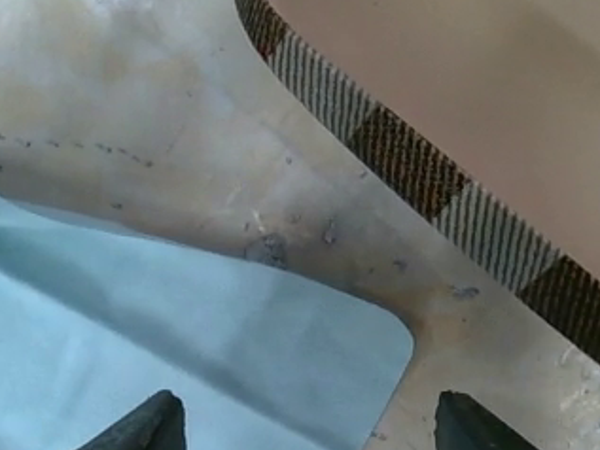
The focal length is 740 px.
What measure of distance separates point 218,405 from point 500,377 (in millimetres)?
64

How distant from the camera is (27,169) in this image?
173mm

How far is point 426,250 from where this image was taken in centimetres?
15.8

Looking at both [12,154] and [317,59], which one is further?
[12,154]

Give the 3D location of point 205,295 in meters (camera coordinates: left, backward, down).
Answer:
(0.021, -0.168, 0.016)

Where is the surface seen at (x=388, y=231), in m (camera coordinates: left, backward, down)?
(-0.019, -0.159, 0.002)

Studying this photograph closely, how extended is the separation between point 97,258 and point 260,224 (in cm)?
3.9

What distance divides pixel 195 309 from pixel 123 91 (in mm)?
50

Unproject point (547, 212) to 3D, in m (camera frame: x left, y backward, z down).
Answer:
(-0.036, -0.106, -0.002)

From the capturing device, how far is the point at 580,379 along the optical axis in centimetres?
15.3

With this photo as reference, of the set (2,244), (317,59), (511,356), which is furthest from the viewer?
(2,244)

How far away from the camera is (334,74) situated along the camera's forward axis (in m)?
0.10

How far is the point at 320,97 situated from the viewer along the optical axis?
0.348 feet

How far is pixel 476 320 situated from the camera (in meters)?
0.16

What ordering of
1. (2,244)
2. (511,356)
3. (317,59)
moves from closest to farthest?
(317,59)
(511,356)
(2,244)

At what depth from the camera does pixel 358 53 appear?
0.353 feet

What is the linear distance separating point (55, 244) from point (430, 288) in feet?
0.28

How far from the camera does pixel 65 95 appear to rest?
17.0cm

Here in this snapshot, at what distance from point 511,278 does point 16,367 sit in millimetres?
126

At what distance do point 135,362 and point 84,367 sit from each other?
13mm

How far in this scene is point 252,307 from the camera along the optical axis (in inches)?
6.53

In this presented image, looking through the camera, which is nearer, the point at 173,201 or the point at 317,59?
the point at 317,59

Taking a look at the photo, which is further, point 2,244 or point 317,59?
point 2,244
